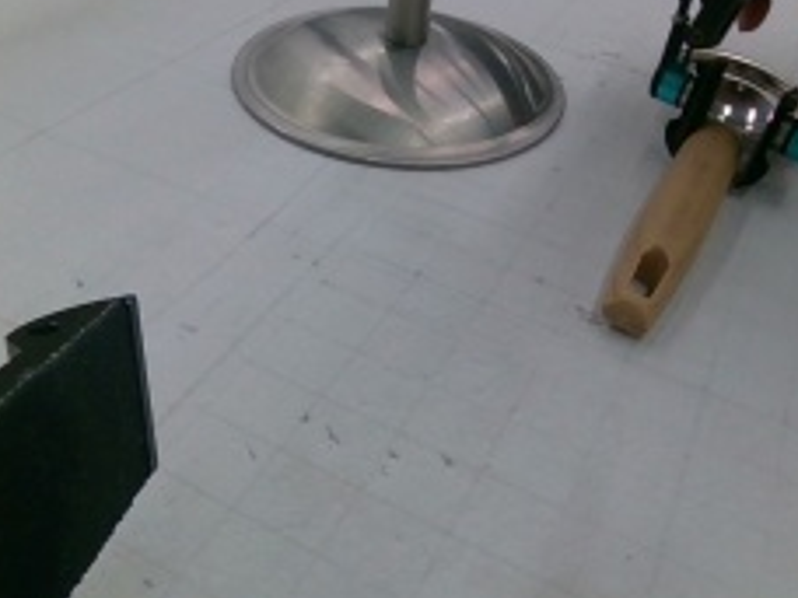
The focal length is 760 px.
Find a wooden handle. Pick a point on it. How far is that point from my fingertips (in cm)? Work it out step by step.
Where the fingertips would meet: at (502, 337), depth ≈ 11.4 cm
Wooden handle: at (677, 215), depth ≈ 26.7 cm
Ahead = object depth − fingertip depth = 26.7 − 11.4 = 15.3 cm
Right of the fingertips ≈ 7.4 cm
Down from the fingertips ≈ -3.3 cm
Distance = √(ahead² + right² + down²) = √(15.3² + 7.4² + (-3.3)²) = 17.3 cm
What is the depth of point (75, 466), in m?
0.08
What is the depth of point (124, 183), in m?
0.27
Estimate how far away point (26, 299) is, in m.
0.22
